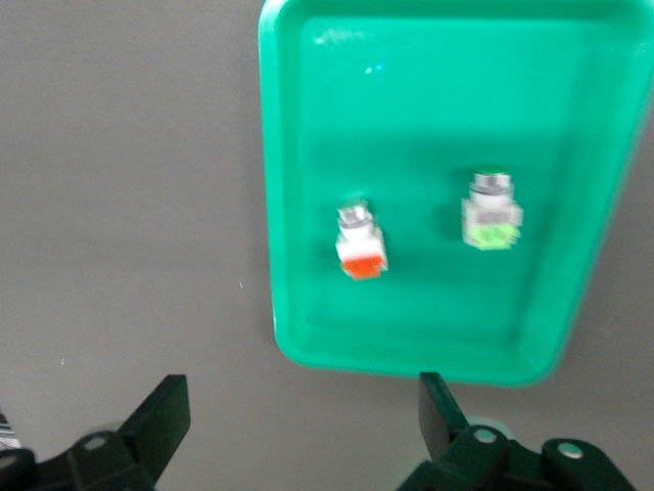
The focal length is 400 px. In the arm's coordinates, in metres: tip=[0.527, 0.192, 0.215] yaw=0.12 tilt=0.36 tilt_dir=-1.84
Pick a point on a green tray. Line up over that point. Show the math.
Green tray: pixel (272, 203)
Going straight down, the gripper lands at: (347, 235)
Gap right in the picture ≈ -0.061 m
Gap up in the picture ≈ 0.028 m
Picture right, in the arm's axes = (cos(yaw), sin(yaw)) = (cos(0.12), sin(0.12)) = (0.993, 0.120)
Picture up, in the arm's axes = (-sin(yaw), cos(yaw)) = (-0.120, 0.993)
Move = gap right × picture right + gap up × picture up = -0.061 × (0.993, 0.120) + 0.028 × (-0.120, 0.993) = (-0.064, 0.020) m
New position = tip + move = (0.527, 0.192) + (-0.064, 0.020) = (0.463, 0.212) m
Length of the move = √((-0.064)² + 0.020²) = 0.067 m
Lined up to begin with (within 0.02 m)? 0.067 ≥ 0.02, so no
